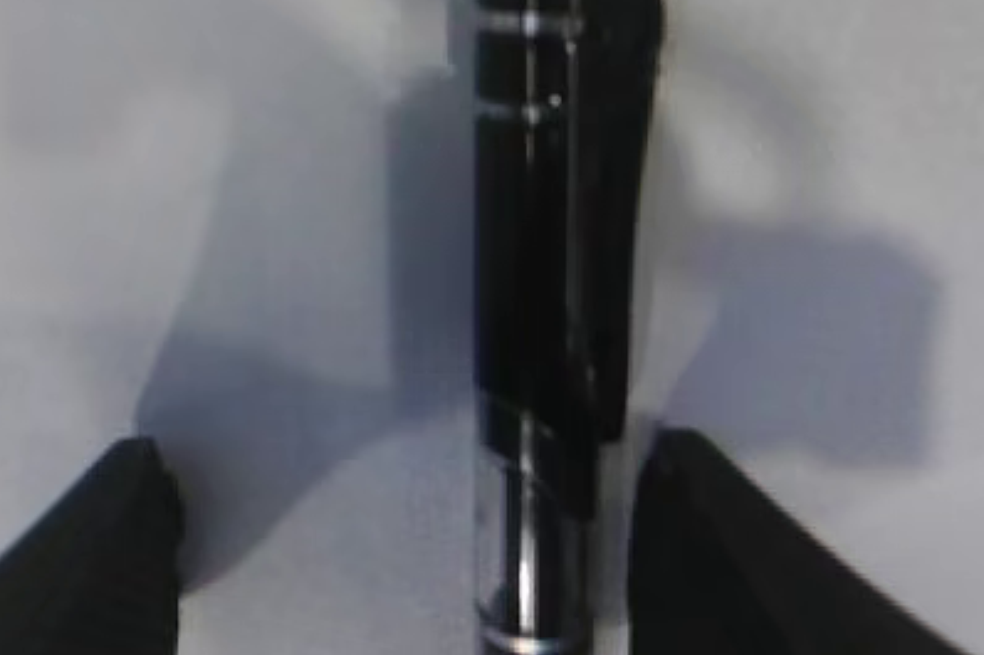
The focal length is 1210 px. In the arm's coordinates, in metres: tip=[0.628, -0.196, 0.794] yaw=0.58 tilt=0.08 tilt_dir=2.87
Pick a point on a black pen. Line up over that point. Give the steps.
Black pen: at (567, 1)
Spot straight below the gripper: (393, 469)
Offset right in the picture ≈ 0.013 m
Offset up in the picture ≈ 0.048 m
Picture right, in the arm's axes = (cos(yaw), sin(yaw)) = (cos(0.58), sin(0.58)) = (0.836, 0.548)
Picture up, in the arm's axes = (-sin(yaw), cos(yaw)) = (-0.548, 0.836)
Move = offset right × picture right + offset up × picture up = 0.013 × (0.836, 0.548) + 0.048 × (-0.548, 0.836) = (-0.015, 0.047) m
Goal = tip + move = (0.628, -0.196) + (-0.015, 0.047) = (0.613, -0.149) m
Length of the move = √((-0.015)² + 0.047²) = 0.049 m
Lined up to begin with (within 0.02 m)? 0.049 ≥ 0.02, so no
